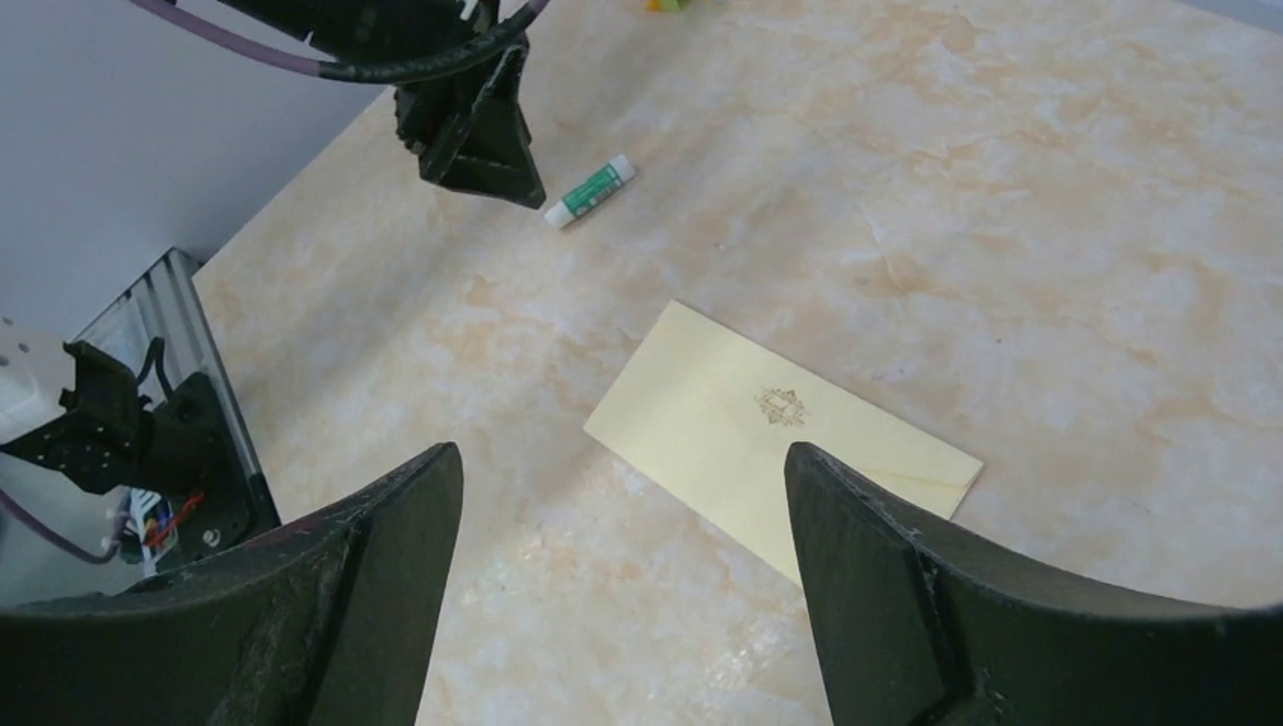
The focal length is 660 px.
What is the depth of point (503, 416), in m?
0.479
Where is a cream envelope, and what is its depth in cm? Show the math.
Location: (705, 409)
Opposite edges: (735, 538), (818, 378)
Size in the image = √((818 − 735)² + (538 − 378)²) = 180 px
Real size ≈ 10.9 cm
Depth = focal length × real size ÷ size in the image = 660 × 10.9 ÷ 180 = 40.0 cm
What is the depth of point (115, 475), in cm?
49.8
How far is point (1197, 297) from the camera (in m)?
0.341
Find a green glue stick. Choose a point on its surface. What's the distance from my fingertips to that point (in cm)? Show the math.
Where the fingertips would meet: at (624, 458), depth ≈ 14.9 cm
Green glue stick: at (586, 197), depth ≈ 51.0 cm
Forward = object depth − fingertip depth = 51.0 − 14.9 = 36.1 cm
Right of the fingertips ≈ -3.9 cm
Down from the fingertips ≈ -15.3 cm
Distance = √(forward² + right² + down²) = √(36.1² + (-3.9)² + (-15.3)²) = 39.4 cm
